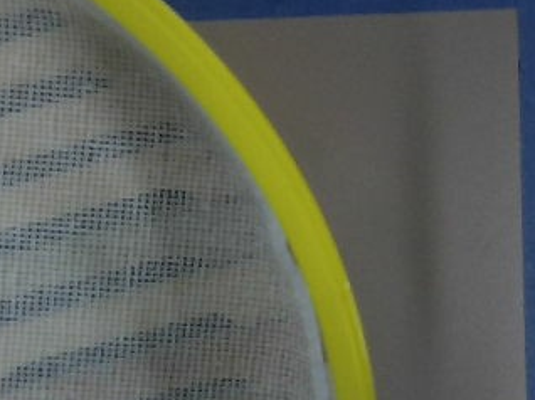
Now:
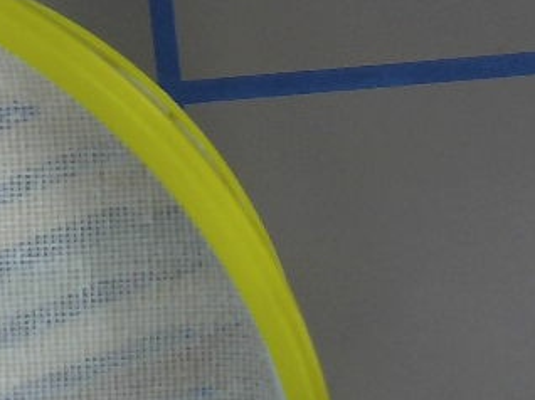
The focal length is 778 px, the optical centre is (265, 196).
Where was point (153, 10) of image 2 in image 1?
out of view
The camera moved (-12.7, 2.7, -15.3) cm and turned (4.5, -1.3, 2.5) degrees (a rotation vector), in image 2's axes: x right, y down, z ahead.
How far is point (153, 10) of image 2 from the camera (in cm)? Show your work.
In image 1: out of view, so can't triangulate
Estimated depth ≈ 32.9 cm
